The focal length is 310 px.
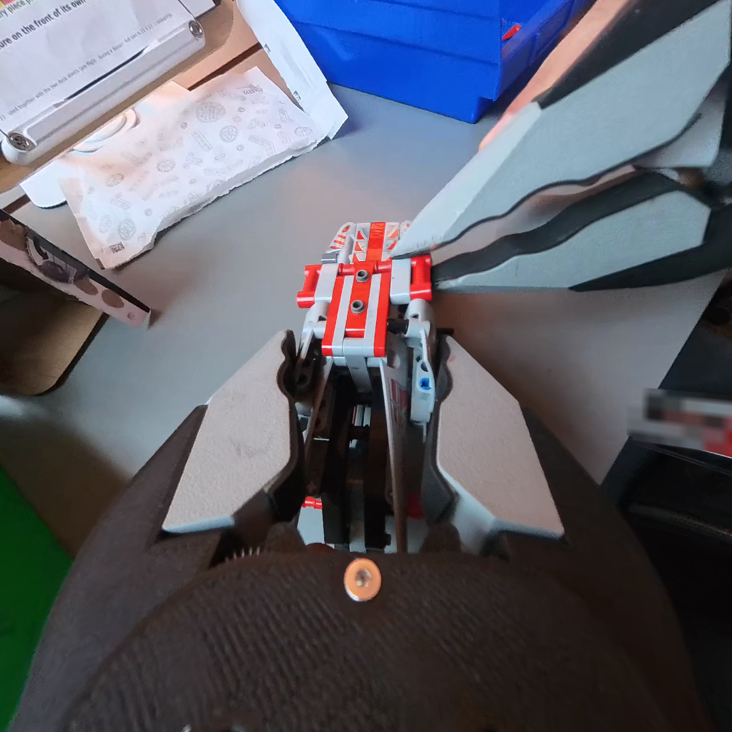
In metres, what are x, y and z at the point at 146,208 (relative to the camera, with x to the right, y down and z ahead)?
(-0.206, -0.148, 0.289)

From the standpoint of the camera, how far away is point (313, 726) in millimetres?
37

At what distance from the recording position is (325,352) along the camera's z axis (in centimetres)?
11.7

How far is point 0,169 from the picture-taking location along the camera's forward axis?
0.824 ft

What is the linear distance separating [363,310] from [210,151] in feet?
1.028

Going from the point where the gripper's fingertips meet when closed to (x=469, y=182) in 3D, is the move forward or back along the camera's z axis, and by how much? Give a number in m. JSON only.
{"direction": "back", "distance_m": 0.047}

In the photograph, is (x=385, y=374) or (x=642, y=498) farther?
(x=642, y=498)

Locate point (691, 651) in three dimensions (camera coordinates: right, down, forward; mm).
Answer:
(153, 134, 144)

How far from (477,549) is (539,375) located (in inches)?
6.24

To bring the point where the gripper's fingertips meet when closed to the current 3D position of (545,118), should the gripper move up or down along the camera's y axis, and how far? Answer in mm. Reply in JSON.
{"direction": "up", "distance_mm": 57}

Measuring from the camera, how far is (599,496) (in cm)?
6.7

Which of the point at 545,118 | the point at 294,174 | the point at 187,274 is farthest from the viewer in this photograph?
the point at 294,174

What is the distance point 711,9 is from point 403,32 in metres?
0.294

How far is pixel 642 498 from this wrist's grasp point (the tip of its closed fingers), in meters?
0.241

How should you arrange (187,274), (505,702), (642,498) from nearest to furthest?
(505,702)
(642,498)
(187,274)

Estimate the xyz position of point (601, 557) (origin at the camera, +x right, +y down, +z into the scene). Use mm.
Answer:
(43, 35, 56)

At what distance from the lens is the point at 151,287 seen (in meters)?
0.269

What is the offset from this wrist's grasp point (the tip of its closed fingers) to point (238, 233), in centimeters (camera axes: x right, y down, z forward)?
(-11.7, -10.7, 13.0)

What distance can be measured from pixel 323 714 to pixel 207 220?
0.349 m

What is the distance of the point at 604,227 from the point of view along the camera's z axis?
10.5 centimetres

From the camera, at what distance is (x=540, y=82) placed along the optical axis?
11.2 cm

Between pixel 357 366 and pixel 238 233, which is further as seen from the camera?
pixel 238 233

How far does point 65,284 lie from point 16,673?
0.636 ft

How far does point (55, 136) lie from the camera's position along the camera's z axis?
25.7 centimetres

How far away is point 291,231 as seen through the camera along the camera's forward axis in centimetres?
27.5

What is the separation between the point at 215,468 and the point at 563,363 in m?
0.205

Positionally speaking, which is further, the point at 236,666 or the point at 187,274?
the point at 187,274
